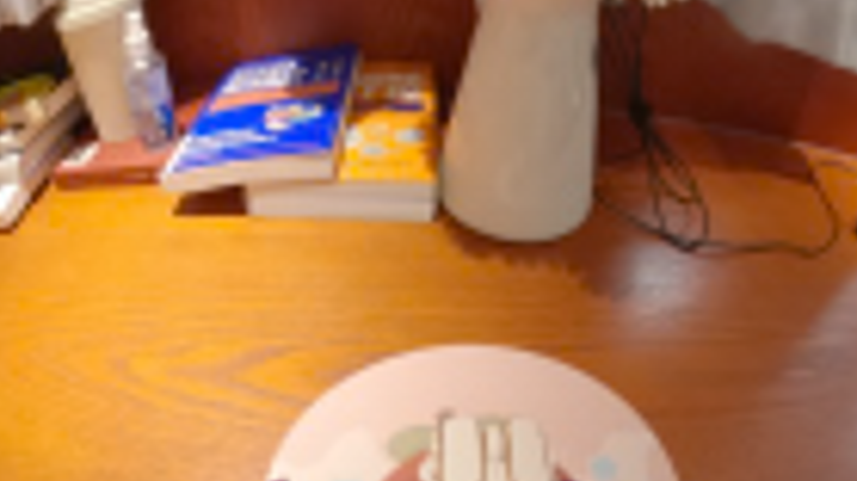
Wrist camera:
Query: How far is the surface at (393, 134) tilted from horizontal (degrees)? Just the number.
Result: 3
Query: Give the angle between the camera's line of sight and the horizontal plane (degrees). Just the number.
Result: 42
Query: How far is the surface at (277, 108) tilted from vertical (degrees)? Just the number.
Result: 84
